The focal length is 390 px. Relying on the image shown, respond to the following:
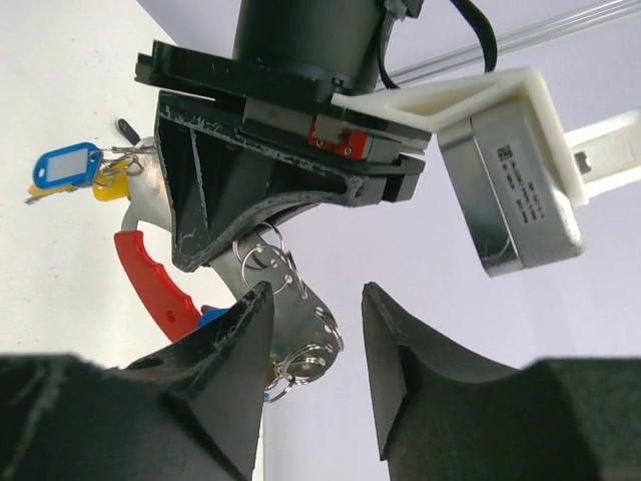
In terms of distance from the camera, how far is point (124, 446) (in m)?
0.042

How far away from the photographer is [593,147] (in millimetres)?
111

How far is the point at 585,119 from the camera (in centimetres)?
73.1

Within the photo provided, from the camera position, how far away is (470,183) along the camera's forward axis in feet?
0.321

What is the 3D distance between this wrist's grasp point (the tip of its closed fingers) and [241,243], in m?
0.052

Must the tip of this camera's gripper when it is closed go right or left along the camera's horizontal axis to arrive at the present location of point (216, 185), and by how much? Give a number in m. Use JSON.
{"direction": "left", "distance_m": 0.044}

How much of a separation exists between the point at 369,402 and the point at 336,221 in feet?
1.231

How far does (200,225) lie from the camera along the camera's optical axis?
17.9cm

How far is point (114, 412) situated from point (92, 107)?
58.6 cm

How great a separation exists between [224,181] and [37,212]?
0.368m

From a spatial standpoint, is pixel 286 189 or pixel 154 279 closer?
pixel 286 189

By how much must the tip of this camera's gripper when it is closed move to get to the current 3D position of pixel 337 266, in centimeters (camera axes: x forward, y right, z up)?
(68.1, 3.4, -3.1)

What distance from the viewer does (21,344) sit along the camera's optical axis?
14.94 inches

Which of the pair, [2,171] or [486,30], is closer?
[486,30]

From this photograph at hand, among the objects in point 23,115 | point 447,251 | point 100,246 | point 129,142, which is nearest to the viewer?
point 23,115

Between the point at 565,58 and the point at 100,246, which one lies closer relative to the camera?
the point at 100,246

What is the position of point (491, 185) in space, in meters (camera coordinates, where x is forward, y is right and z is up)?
(0.096, 0.042, 0.014)

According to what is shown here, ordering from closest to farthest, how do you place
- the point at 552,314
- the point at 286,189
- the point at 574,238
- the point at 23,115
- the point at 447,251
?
the point at 574,238, the point at 286,189, the point at 23,115, the point at 552,314, the point at 447,251

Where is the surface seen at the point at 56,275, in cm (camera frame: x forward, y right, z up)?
(42.5, -29.2, -3.5)

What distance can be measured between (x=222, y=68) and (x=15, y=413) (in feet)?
0.398

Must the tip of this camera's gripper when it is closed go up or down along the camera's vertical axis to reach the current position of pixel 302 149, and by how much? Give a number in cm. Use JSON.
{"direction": "up", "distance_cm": 4.8}

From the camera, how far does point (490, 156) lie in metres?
0.095

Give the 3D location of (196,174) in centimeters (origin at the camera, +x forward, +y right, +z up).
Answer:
(16.4, -5.3, 2.9)

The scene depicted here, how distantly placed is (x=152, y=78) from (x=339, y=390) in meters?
0.705

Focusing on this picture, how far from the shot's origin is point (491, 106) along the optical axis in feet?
0.304

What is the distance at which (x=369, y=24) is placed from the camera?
13.0cm

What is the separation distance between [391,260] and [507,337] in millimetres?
253
